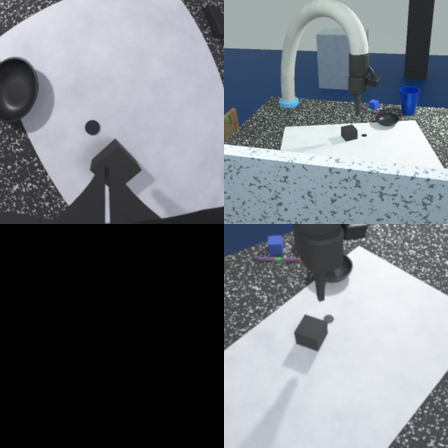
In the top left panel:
What distance is the bowl from the robot's fingertips? I need it in mm. No need to be exact. Don't use digits.
One hundred eighty-eight millimetres
Is the robot's tool lined up with the block seen at x=119, y=161, allowing 39 millimetres of error? (yes/no)
Yes
Would the hand remain short of the coin following a 100 millimetres forward move along its axis? (yes/no)
No
Relative to where the hand is now, is the coin left or right?
Left
What is the distance between the camera and the block seen at x=119, y=161? I need it in mm. No need to be exact. Don't use digits.
One hundred eighty-one millimetres
For the TCP to reach the box seen at x=216, y=21, what translation is needed in the TCP frame? I need it in mm. No need to be exact. Don't use digits.
Right by two hundred millimetres / up by two hundred nineteen millimetres / forward by sixty-nine millimetres
how far up or down should you move the gripper, in its own frame, to line up on the coin? I need it in mm. No need to be exact. Don't use digits.
Up by twenty-three millimetres
